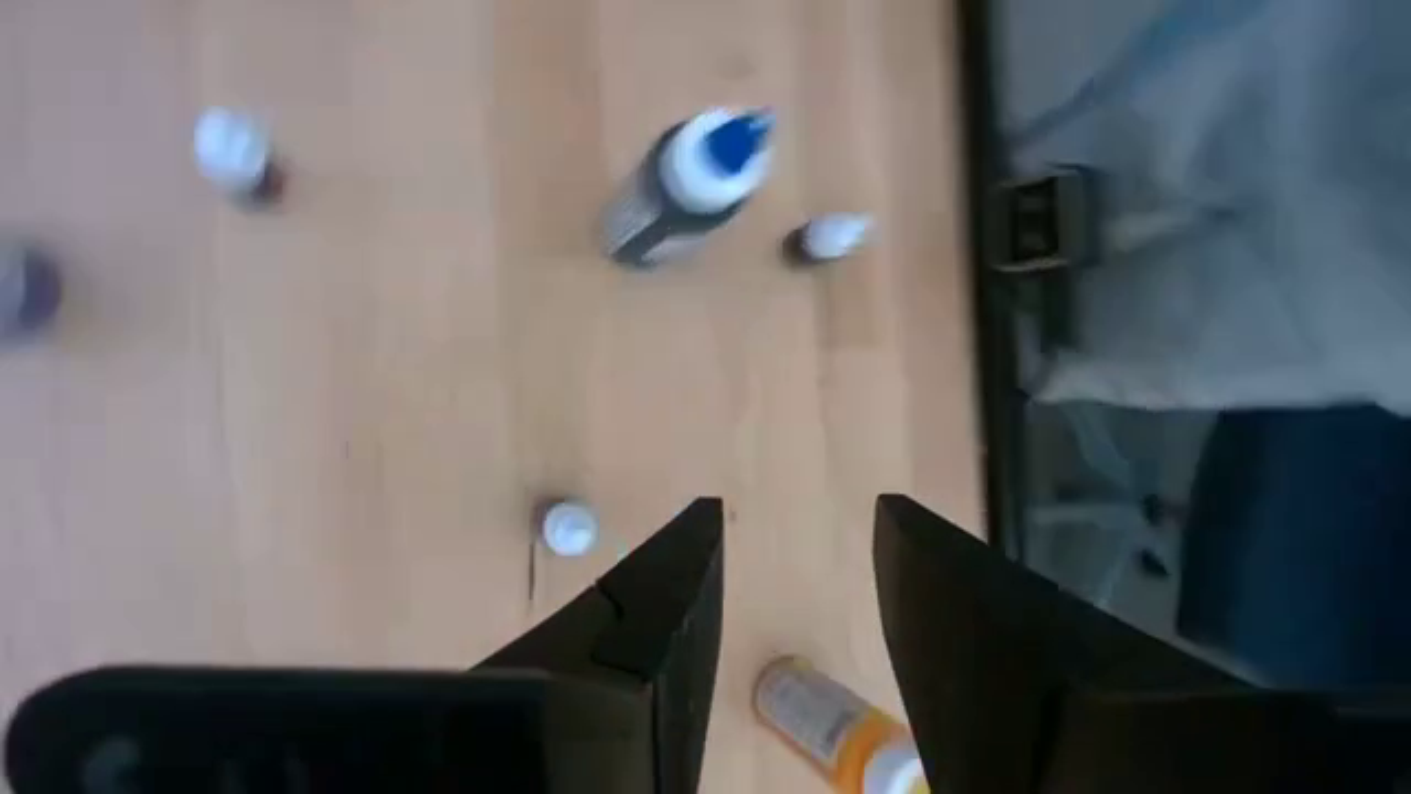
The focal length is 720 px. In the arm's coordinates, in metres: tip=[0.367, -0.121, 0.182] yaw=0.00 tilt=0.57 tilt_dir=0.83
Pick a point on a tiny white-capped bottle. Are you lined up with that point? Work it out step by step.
Tiny white-capped bottle: at (569, 528)
Where the gripper would land: (549, 480)
Offset right in the picture: about 0.002 m
Offset up in the picture: about -0.015 m
Picture right, in the arm's axes = (cos(yaw), sin(yaw)) = (cos(0.00), sin(0.00)) = (1.000, 0.000)
Picture up, in the arm's axes = (-sin(yaw), cos(yaw)) = (0.000, 1.000)
Move = offset right * picture right + offset up * picture up = 0.002 * (1.000, 0.000) + (-0.015) * (0.000, 1.000) = (0.002, -0.015) m
Target = tip + move = (0.367, -0.121) + (0.002, -0.015) = (0.369, -0.136) m
Distance to move = sqrt(0.002^2 + (-0.015)^2) = 0.015 m
Lined up (within 0.02 m)? 0.015 < 0.02, so yes
